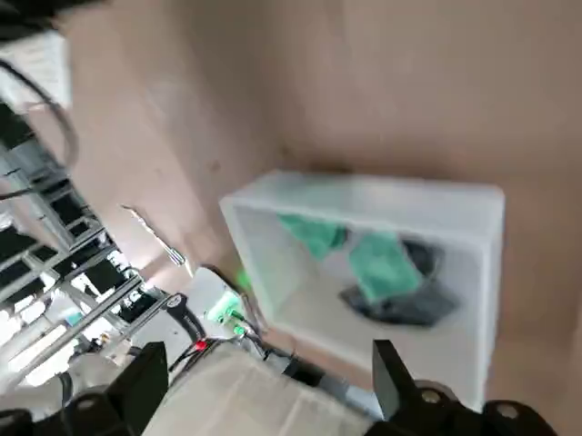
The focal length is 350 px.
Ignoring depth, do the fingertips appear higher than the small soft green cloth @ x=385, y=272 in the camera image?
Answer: No.
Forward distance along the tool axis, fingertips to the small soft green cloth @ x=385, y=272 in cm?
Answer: For the fingertips to be even with the small soft green cloth @ x=385, y=272, the arm must advance 26.6 centimetres.
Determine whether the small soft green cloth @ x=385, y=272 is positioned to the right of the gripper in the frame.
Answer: Yes.
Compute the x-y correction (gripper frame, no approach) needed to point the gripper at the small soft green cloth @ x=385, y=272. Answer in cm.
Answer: To line the gripper up with the small soft green cloth @ x=385, y=272 in its own frame, it should move 11.9 centimetres right and 4.0 centimetres down.
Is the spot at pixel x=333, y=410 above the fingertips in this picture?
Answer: No.
